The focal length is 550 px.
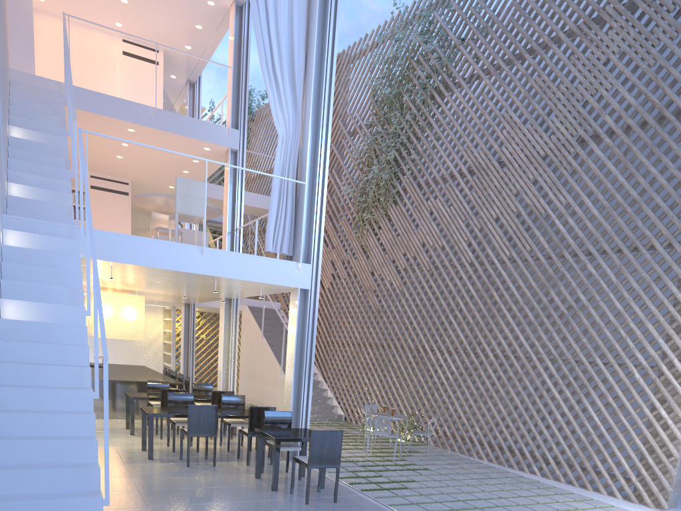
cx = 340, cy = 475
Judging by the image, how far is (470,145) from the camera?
473cm

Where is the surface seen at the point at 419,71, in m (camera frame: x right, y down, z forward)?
(0.75, -3.83, 5.19)

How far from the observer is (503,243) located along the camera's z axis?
4.52 m

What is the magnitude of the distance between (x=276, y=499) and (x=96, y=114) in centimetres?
384

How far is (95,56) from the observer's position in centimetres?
552

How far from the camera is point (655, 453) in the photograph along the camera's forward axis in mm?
3654

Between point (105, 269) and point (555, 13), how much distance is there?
12.5 feet

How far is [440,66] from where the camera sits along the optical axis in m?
4.98

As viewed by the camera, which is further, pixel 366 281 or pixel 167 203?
pixel 366 281

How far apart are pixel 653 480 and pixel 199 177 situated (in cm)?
556

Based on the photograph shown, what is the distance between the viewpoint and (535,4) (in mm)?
4142

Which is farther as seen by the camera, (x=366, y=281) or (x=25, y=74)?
(x=366, y=281)

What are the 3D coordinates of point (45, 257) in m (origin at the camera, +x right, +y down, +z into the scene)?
(-1.55, -1.15, 2.88)

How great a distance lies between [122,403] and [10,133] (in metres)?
2.23

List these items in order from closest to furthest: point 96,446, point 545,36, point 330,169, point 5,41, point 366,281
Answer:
point 96,446 → point 5,41 → point 545,36 → point 366,281 → point 330,169

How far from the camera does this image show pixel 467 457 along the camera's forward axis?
4.92 meters

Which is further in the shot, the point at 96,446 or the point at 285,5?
the point at 285,5

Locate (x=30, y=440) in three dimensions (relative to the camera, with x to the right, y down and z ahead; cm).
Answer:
(-122, -14, 216)

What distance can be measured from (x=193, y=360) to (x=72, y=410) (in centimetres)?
501

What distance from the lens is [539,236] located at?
13.8 ft

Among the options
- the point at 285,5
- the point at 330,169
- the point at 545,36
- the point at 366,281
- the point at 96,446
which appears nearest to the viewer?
the point at 96,446

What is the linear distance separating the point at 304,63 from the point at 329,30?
239 millimetres

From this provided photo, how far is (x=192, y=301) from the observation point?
648 cm
